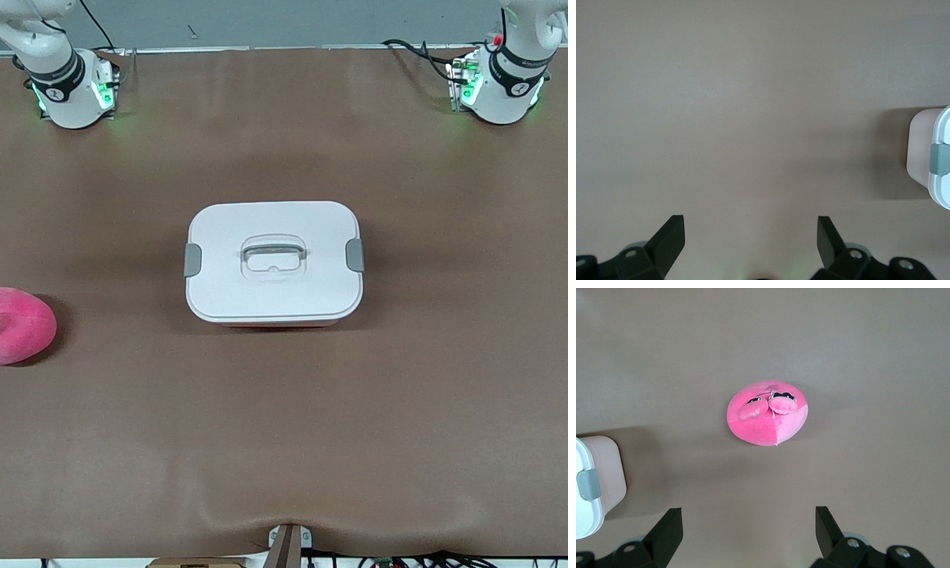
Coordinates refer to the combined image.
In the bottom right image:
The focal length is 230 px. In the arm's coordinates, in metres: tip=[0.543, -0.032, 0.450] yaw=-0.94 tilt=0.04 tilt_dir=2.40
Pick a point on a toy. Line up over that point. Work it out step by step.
Toy: pixel (768, 419)
Where the gripper would land: (763, 438)
Error right in the picture ≈ 0.010 m
Error up in the picture ≈ 0.042 m
Picture right, in the arm's axes = (cos(yaw), sin(yaw)) = (cos(-0.94), sin(-0.94)) = (0.590, -0.808)
Picture up, in the arm's axes = (-sin(yaw), cos(yaw)) = (0.808, 0.590)
Move = error right × picture right + error up × picture up = 0.010 × (0.590, -0.808) + 0.042 × (0.808, 0.590) = (0.040, 0.017) m
Target = tip + move = (0.543, -0.032) + (0.040, 0.017) = (0.583, -0.015) m
Distance to move = √(0.040² + 0.017²) = 0.043 m
Already lined up (within 0.02 m)? 0.043 ≥ 0.02, so no
